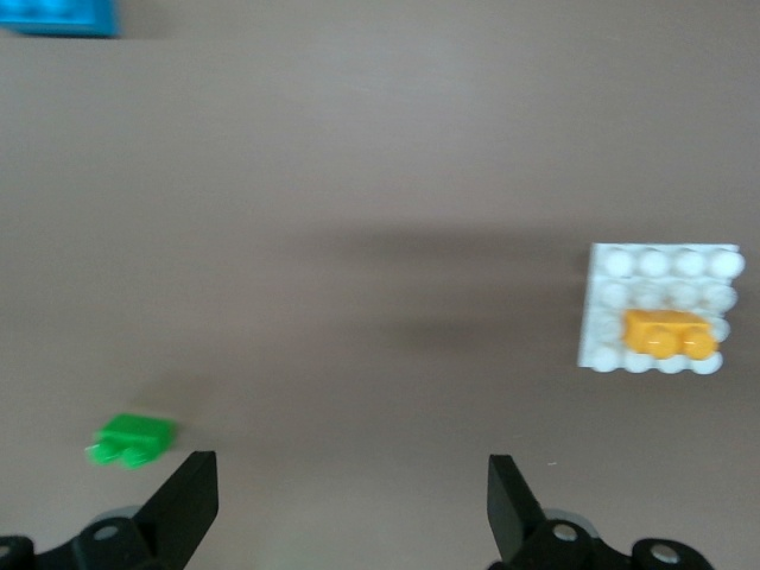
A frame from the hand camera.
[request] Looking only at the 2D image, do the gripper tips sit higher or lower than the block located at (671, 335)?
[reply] The gripper tips are lower in the 2D image.
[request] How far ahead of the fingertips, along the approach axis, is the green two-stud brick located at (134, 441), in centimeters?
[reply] Approx. 30.7cm.
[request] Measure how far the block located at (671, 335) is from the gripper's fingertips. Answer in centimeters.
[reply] About 34.3cm from the block located at (671, 335).
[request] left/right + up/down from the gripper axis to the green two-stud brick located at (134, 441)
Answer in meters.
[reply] It's 0.253m to the left and 0.124m down.
